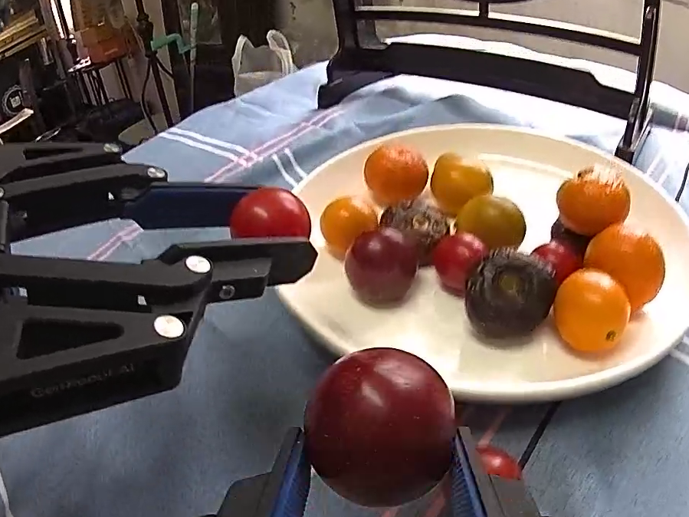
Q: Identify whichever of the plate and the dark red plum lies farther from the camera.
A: The plate
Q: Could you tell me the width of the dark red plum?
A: 0.037 m
